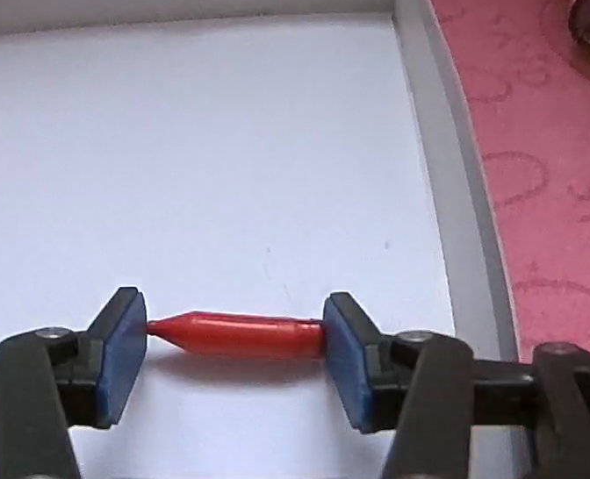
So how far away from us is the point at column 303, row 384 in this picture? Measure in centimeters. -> 16.9 centimeters
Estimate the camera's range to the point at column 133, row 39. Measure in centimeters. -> 26.2 centimeters
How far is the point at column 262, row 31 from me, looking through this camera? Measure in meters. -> 0.261 meters
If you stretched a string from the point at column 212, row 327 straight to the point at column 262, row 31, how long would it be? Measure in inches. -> 5.7 inches
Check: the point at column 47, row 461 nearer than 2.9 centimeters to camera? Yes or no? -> no
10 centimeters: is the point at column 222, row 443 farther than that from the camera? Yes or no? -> yes
